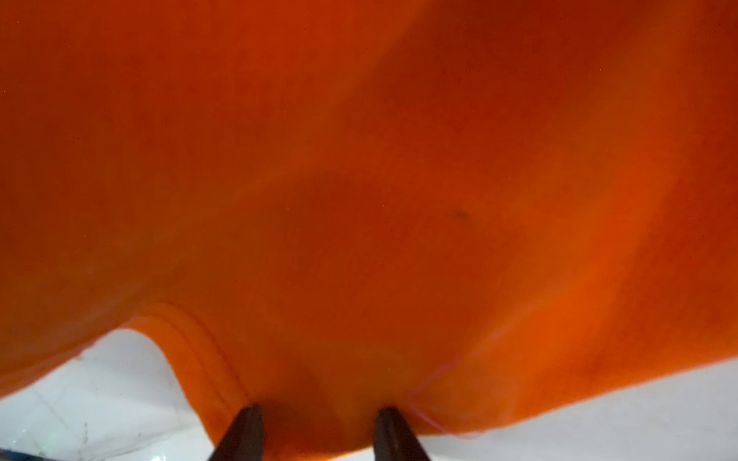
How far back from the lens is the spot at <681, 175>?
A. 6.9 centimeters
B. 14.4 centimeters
A. 6.9 centimeters
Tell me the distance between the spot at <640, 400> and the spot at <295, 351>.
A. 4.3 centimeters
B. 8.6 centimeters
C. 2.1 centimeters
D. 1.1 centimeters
B. 8.6 centimeters
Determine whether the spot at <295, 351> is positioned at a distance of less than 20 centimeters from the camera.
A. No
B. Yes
B. Yes
